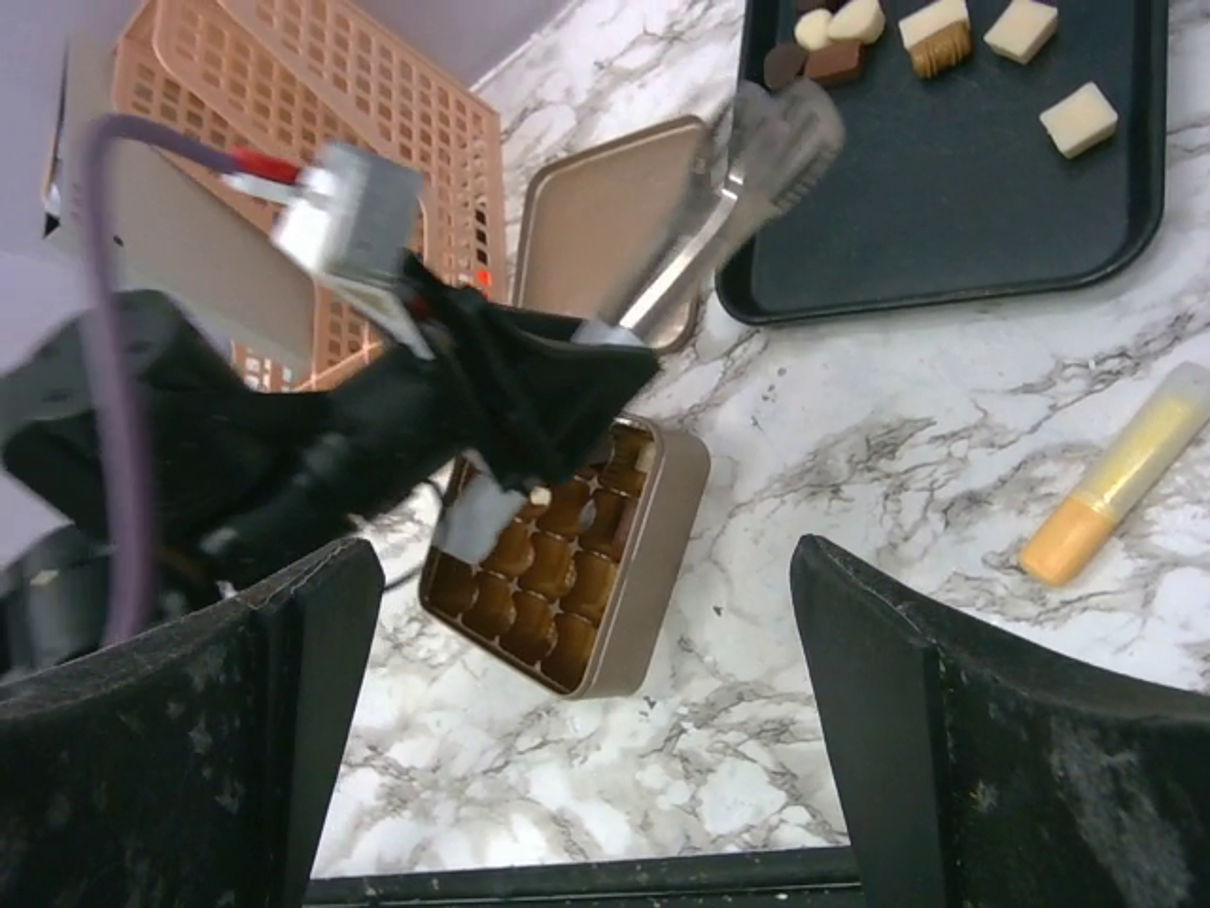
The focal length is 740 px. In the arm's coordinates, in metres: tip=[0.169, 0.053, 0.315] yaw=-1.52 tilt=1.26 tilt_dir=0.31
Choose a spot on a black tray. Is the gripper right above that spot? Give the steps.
Black tray: at (948, 203)
Where the gripper would land: (973, 629)
Error right in the picture ≈ 0.023 m (as if seen from straight overhead; perspective puts the point's pixel left of the landing spot)
Error up in the picture ≈ 0.240 m
Picture right, in the arm's axes = (cos(yaw), sin(yaw)) = (cos(-1.52), sin(-1.52)) = (0.051, -0.999)
Picture up, in the arm's axes = (-sin(yaw), cos(yaw)) = (0.999, 0.051)
Move = error right × picture right + error up × picture up = 0.023 × (0.051, -0.999) + 0.240 × (0.999, 0.051) = (0.241, -0.011) m
New position = tip + move = (0.169, 0.053) + (0.241, -0.011) = (0.410, 0.042) m
Length of the move = √(0.241² + (-0.011)²) = 0.241 m
Lined up (within 0.02 m)? 0.241 ≥ 0.02, so no
